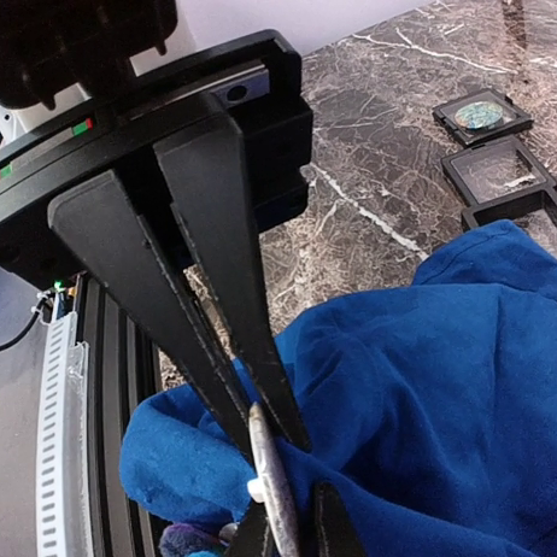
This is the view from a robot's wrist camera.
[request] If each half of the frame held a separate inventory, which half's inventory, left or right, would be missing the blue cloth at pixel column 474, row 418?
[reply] left
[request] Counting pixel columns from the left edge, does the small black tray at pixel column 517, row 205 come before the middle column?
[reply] no
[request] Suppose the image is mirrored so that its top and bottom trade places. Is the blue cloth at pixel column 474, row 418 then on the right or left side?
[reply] right
